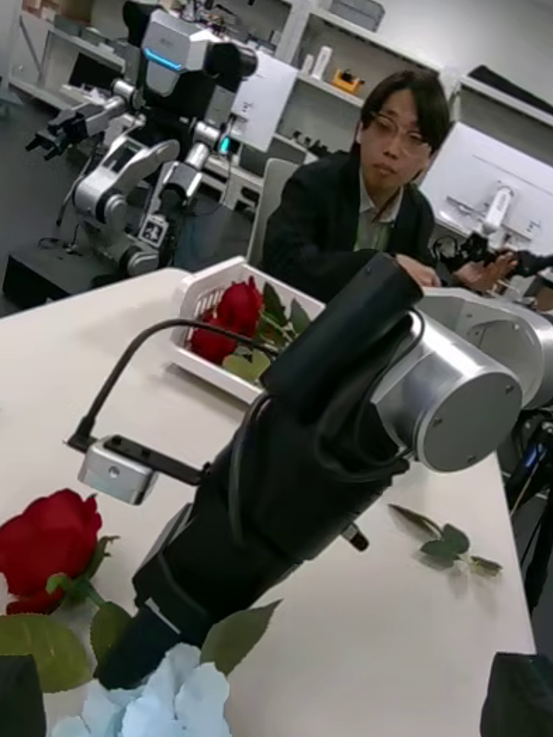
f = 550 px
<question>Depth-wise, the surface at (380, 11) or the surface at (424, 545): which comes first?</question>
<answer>the surface at (424, 545)</answer>
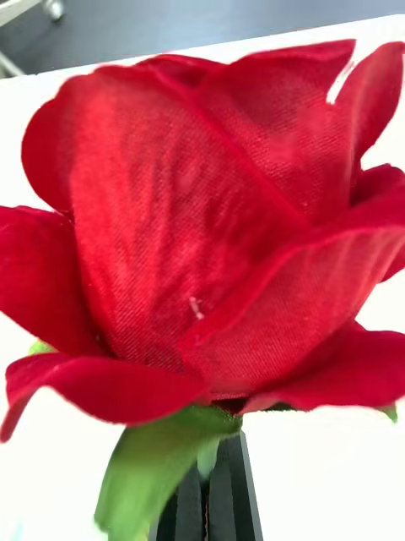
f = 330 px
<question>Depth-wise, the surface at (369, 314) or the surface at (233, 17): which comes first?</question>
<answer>the surface at (369, 314)</answer>
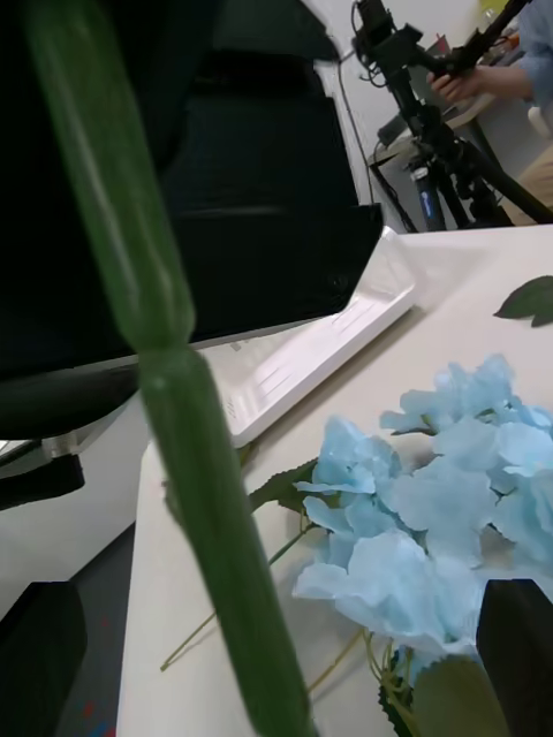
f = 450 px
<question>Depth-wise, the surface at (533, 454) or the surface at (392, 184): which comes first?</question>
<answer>the surface at (533, 454)</answer>
